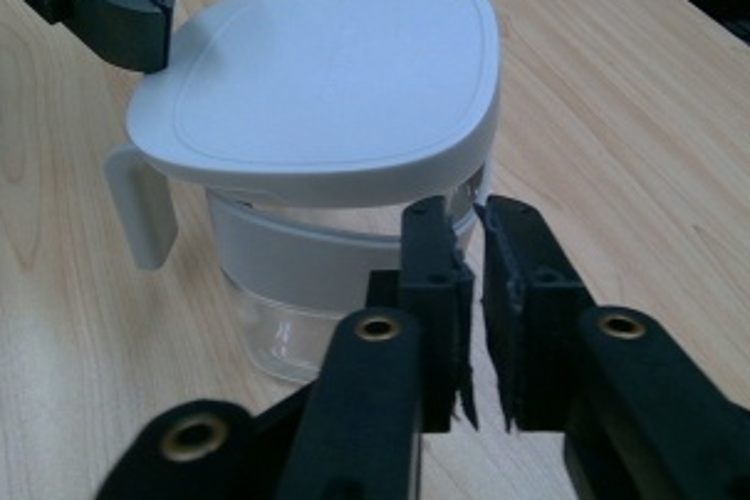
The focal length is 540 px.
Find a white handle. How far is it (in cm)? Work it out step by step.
Location: (137, 184)
Endpoints: (120, 213), (170, 197)
Span in the image = sqrt((170 - 120)^2 + (213 - 197)^2) = 52 px
True span: about 1.6 cm
Depth = focal length * true span / span in the image = 540 * 1.6 / 52 = 16.6 cm
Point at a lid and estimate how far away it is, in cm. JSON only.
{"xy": [318, 105], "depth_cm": 12.7}
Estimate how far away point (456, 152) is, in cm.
9.6
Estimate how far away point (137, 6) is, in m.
0.116
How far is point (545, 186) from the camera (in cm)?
28.7
